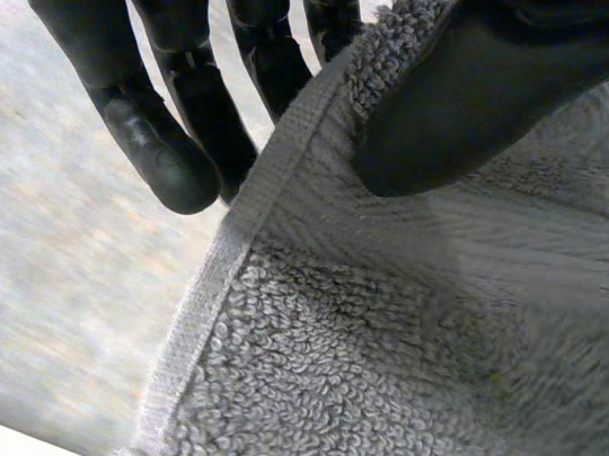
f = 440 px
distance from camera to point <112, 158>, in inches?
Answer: 21.4
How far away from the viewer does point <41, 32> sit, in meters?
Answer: 0.499
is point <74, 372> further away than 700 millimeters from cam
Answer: Nope
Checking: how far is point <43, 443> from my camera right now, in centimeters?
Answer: 55.5
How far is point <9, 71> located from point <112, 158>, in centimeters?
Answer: 14.1
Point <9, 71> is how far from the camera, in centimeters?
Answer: 49.5
